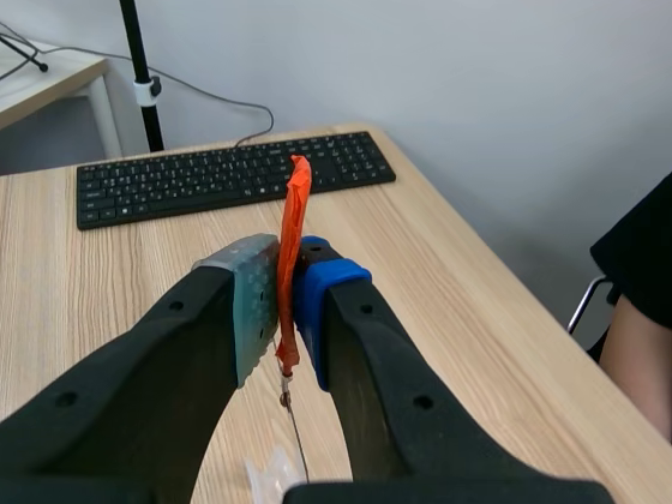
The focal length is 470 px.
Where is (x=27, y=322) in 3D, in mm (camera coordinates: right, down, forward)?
(-305, 69, 456)

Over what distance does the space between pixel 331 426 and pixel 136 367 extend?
36.5 centimetres

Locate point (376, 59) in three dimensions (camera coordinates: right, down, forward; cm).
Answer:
(6.1, -29.3, 70.7)

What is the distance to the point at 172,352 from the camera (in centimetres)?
7.8

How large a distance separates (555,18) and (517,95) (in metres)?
0.110

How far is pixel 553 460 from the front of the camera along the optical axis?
0.402 meters

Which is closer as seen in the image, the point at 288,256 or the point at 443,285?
the point at 288,256

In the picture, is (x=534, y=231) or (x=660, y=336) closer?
(x=660, y=336)

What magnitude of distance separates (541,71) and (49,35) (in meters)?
0.857

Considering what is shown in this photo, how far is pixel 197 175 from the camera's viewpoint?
2.030 ft

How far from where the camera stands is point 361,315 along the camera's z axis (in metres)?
0.089

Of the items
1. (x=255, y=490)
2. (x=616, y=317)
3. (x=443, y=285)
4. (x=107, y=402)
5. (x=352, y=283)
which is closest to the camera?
(x=107, y=402)

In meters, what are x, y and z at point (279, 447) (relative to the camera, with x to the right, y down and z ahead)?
(-0.047, 0.162, 0.391)

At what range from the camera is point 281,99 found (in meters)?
0.805

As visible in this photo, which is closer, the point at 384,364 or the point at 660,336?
the point at 384,364

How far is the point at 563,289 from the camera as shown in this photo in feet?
2.939

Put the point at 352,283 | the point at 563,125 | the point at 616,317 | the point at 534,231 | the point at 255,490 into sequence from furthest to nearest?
the point at 534,231 > the point at 563,125 > the point at 616,317 > the point at 255,490 > the point at 352,283

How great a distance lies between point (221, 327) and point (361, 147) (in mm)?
630

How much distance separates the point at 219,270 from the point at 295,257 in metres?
0.024

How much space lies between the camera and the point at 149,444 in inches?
2.90

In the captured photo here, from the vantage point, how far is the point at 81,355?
43.5 centimetres

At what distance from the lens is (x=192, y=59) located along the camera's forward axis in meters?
0.805

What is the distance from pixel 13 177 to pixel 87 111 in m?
0.366
